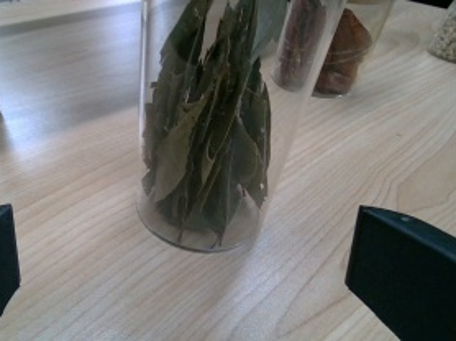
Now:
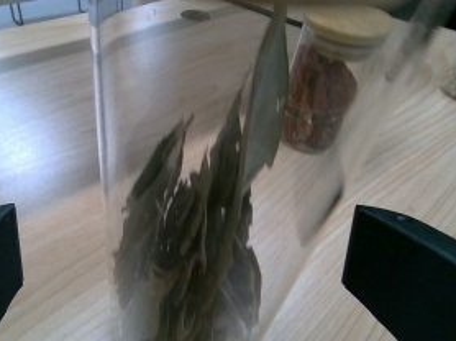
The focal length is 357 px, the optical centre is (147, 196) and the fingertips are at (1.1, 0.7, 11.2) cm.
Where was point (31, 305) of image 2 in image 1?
[64, 194]
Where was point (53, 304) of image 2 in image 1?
[83, 193]
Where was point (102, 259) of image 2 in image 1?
[125, 164]
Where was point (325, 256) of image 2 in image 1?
[322, 165]
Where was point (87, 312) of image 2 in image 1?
[114, 199]
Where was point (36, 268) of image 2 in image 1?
[66, 169]
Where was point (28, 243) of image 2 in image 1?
[57, 152]
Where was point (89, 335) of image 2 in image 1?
[117, 214]
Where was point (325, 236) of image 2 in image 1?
[322, 152]
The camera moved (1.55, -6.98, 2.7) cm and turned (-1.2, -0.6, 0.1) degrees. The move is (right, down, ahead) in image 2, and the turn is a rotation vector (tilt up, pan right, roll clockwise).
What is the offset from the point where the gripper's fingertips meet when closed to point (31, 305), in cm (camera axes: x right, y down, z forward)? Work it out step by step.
In image 1: (64, 194)
Lens distortion: small
Corrected for the turn = (64, 194) rotated by (1.2, 0.6, -0.1) degrees = (68, 187)
Parallax in y = 187 − 305 = -118 px
Pixels from centre = 187 − 196 = -9 px
Depth = (focal length × move down − pixels from centre × move ahead) / parallax = (357 × (-6.98) − (-9) × 2.7) / (-118) = (-2491.86 − (-24.3)) / (-118) = -2467.56 / (-118) = 20.9 cm
Right of the camera = (x − centre x) × depth / focal length = (31 − 147) × 20.9 / 357 = -6.8 cm
Down from the camera = (y − centre y) × depth / focal length = (305 − 196) × 20.9 / 357 = 6.4 cm
Offset = (right, down, depth) − fingertips = (-6.8, 6.4, 20.9) − (1.1, 0.7, 11.2) = (-7.9, 5.7, 9.7) cm
Between the fingers? no
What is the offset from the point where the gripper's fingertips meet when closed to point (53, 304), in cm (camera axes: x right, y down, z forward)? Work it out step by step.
In image 1: (83, 193)
Lens distortion: small
Corrected for the turn = (83, 193) rotated by (1.2, 0.6, -0.1) degrees = (87, 186)
Parallax in y = 186 − 304 = -118 px
Pixels from centre = 186 − 196 = -10 px
Depth = (focal length × move down − pixels from centre × move ahead) / parallax = (357 × (-6.98) − (-10) × 2.7) / (-118) = (-2491.86 − (-27)) / (-118) = -2464.86 / (-118) = 20.9 cm
Right of the camera = (x − centre x) × depth / focal length = (53 − 147) × 20.9 / 357 = -5.5 cm
Down from the camera = (y − centre y) × depth / focal length = (304 − 196) × 20.9 / 357 = 6.3 cm
Offset = (right, down, depth) − fingertips = (-5.5, 6.3, 20.9) − (1.1, 0.7, 11.2) = (-6.6, 5.6, 9.7) cm
Between the fingers? no
